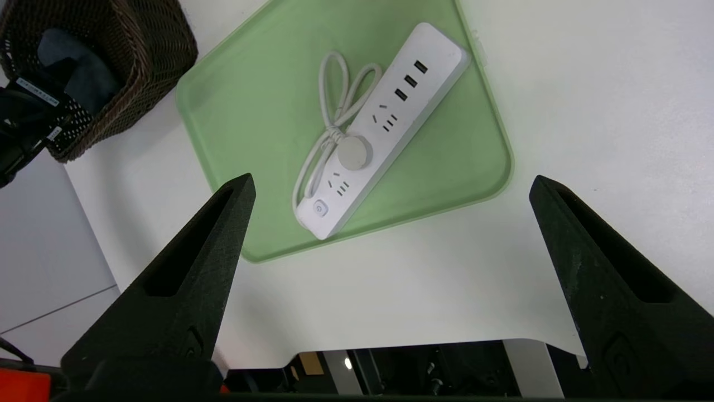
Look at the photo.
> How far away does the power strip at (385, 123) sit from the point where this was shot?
32.8 centimetres
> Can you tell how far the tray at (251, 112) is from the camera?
44.6 centimetres
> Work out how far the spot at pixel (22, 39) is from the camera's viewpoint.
50.7 centimetres
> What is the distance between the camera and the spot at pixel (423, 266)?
38.1 centimetres
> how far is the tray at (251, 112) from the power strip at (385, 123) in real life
20.0 centimetres
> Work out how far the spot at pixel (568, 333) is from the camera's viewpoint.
32.3 centimetres
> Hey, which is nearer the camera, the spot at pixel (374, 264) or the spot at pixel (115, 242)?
the spot at pixel (374, 264)
